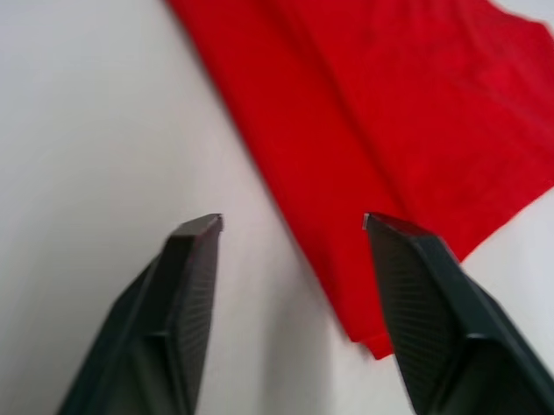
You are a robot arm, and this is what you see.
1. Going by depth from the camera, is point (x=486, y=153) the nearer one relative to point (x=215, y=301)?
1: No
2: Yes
1
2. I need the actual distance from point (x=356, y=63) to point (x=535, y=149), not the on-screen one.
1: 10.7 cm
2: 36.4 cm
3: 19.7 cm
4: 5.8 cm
1
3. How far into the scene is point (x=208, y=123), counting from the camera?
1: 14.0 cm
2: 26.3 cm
1
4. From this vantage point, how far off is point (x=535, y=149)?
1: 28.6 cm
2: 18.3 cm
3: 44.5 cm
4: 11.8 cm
2
